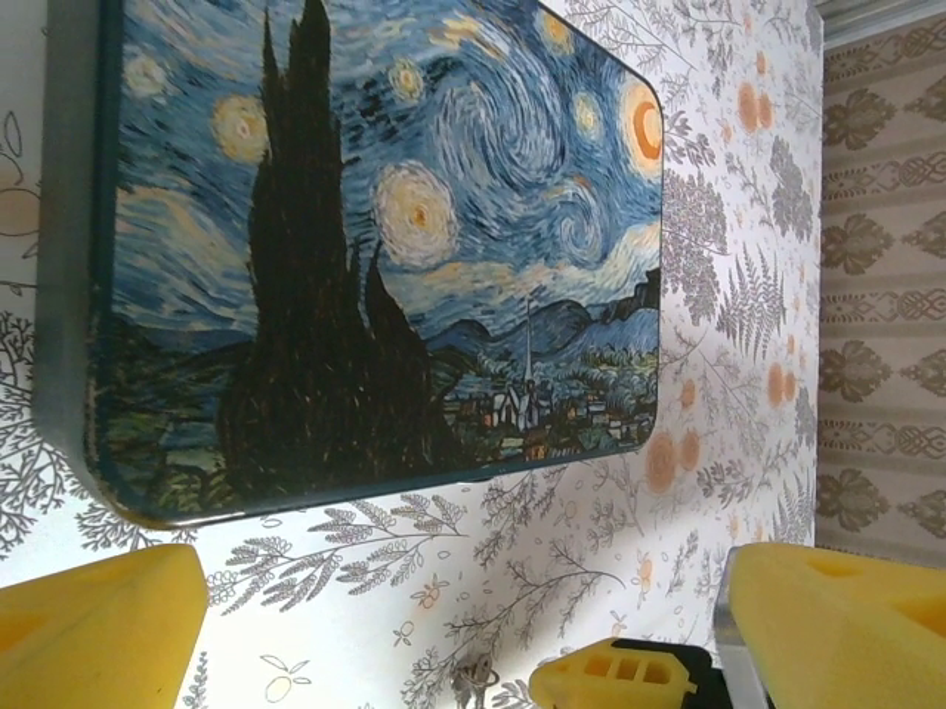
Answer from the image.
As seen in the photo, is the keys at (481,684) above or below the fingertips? Below.
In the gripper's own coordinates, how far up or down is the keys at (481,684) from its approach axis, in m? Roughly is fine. Down: 0.17 m.
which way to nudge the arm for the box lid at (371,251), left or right Left.
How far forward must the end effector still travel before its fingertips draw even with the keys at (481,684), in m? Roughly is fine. About 0.09 m.
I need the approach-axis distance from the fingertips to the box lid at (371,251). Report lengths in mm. About 48 mm.
